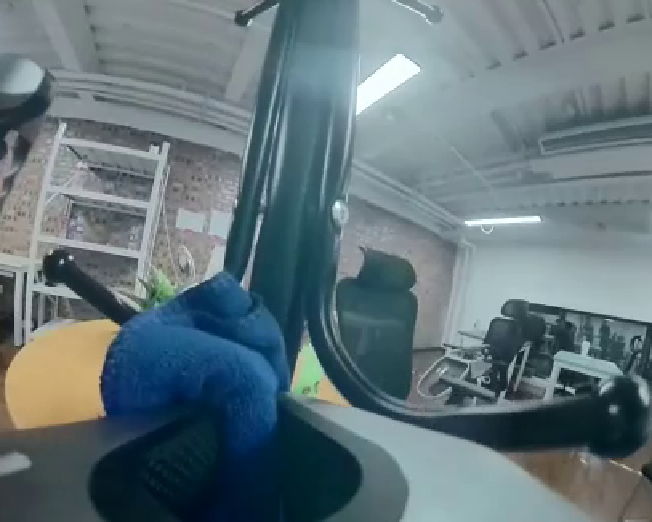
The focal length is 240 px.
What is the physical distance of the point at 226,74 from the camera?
1.99m

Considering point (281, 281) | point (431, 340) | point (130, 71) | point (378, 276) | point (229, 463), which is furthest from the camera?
point (431, 340)

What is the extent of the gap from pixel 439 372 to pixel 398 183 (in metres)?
2.44

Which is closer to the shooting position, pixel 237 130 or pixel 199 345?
pixel 199 345

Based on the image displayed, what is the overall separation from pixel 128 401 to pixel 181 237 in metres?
2.64

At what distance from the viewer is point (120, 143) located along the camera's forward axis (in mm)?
1815

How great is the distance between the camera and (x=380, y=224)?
3900mm

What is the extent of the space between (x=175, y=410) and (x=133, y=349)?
0.084 feet

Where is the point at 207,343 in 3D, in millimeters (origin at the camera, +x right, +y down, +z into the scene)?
(-41, 30, 76)

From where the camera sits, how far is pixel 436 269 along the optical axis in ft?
15.97

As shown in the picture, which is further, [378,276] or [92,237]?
[92,237]

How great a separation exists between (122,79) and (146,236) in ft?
5.16

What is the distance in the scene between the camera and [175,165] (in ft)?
7.14

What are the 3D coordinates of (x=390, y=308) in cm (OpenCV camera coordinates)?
(27.8, 19.8, 105.4)

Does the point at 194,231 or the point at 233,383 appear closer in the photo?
the point at 233,383

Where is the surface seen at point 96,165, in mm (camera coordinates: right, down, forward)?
(-2215, -1036, 1654)

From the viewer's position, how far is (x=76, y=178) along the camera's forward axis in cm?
126.4

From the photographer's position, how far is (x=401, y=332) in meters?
1.07

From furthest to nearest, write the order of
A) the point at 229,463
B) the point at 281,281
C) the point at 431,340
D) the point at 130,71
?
the point at 431,340
the point at 130,71
the point at 281,281
the point at 229,463

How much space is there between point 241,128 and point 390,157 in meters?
2.08

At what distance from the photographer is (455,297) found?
15.776ft

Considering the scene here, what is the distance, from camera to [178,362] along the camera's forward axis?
0.221 feet

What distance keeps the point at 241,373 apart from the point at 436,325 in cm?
561.0
